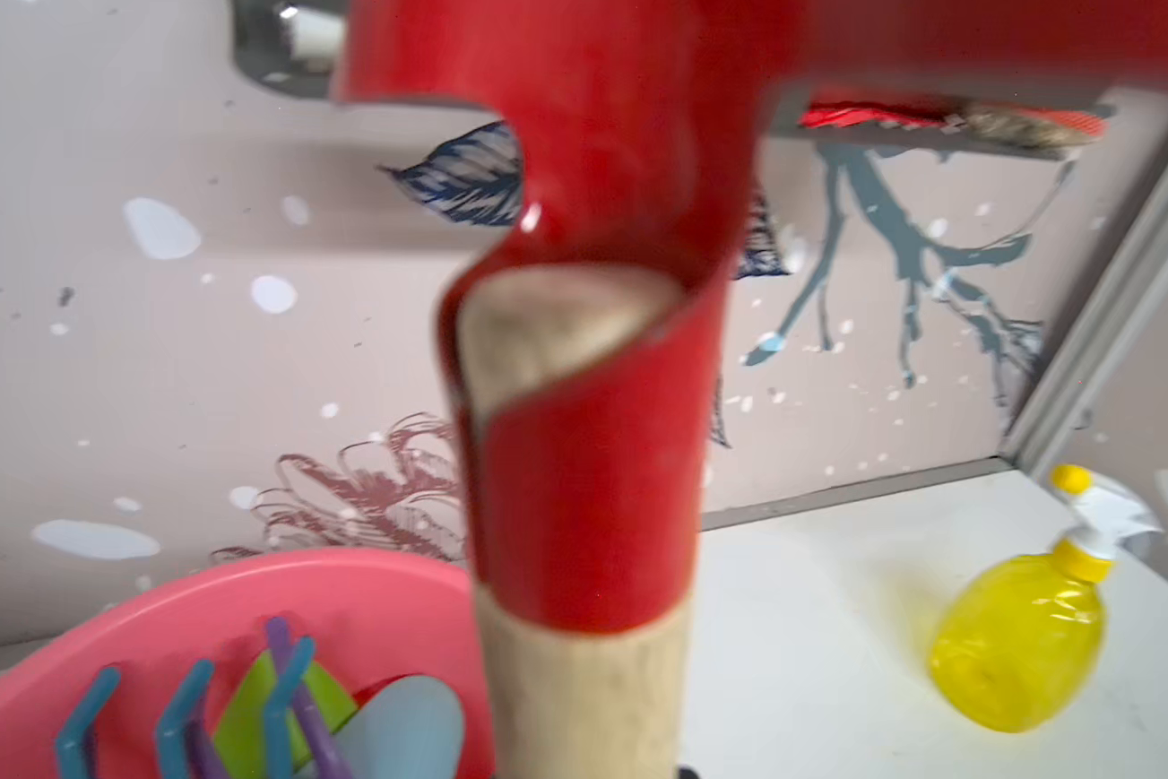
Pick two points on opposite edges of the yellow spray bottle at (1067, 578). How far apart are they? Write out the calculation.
Actual size ≈ 17.9 cm
Opposite edges: (964, 714), (1132, 493)
Size in pixels = √((1132 - 964)² + (714 - 493)²) = 278 px
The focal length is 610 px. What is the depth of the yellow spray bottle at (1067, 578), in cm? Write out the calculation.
Distance = focal length · actual size / size in pixels = 610 · 17.9 / 278 = 39.3 cm
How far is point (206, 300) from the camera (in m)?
0.360
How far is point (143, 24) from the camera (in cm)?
28.7
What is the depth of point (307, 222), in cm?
36.0
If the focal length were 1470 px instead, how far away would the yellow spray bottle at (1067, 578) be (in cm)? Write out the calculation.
Distance = focal length · actual size / size in pixels = 1470 · 17.9 / 278 = 94.7 cm
